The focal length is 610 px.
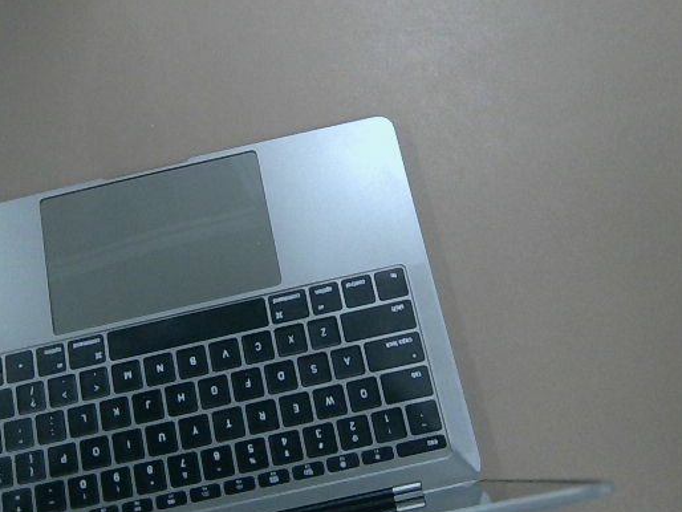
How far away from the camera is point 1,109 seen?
0.393m

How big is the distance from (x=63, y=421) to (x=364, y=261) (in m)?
0.192

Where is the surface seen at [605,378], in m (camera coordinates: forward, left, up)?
(0.341, -0.144, -0.067)

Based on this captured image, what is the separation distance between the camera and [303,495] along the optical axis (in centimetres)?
32.7

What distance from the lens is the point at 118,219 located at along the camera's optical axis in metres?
0.364

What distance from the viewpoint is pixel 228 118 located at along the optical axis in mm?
384

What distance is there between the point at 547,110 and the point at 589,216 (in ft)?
0.229

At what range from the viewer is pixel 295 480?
0.329 meters

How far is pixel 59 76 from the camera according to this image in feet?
1.301

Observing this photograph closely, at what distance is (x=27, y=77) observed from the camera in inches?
15.64

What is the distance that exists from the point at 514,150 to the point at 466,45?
7.5 centimetres

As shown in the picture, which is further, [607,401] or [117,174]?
[117,174]

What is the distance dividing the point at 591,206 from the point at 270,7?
0.779ft

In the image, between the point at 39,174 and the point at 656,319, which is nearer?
the point at 656,319

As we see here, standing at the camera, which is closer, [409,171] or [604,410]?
[604,410]

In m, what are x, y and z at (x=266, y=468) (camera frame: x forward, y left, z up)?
(0.331, 0.040, -0.115)

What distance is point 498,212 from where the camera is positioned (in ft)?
1.193

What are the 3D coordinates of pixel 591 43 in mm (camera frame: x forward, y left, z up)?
(384, -155, 132)

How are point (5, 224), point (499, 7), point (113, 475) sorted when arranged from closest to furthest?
1. point (113, 475)
2. point (5, 224)
3. point (499, 7)

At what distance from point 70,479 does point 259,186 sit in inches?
7.68

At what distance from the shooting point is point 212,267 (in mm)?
355

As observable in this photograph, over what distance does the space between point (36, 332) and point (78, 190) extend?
0.290ft

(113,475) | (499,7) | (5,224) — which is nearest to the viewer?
(113,475)
